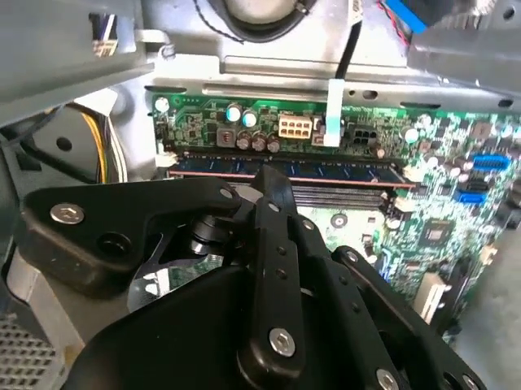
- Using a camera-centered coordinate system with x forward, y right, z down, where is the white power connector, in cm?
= 18.5, 1.9, -4.0
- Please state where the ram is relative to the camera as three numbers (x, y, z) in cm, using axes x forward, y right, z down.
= 18.5, 4.7, -1.3
